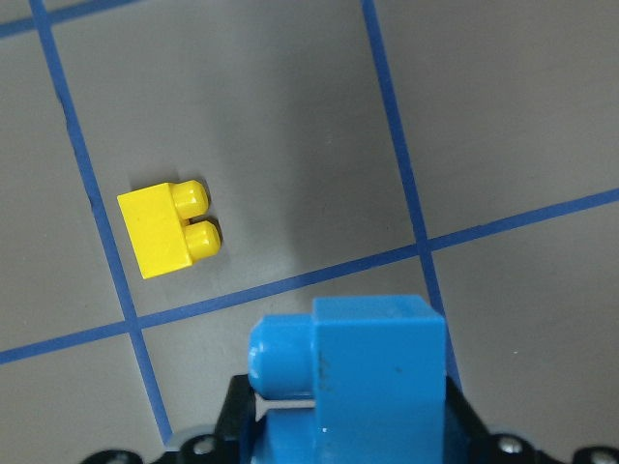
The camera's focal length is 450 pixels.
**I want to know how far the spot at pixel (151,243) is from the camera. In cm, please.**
34.3 cm.

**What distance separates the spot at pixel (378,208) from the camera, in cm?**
37.6 cm.

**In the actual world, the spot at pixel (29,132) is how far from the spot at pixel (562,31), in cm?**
44.1 cm.

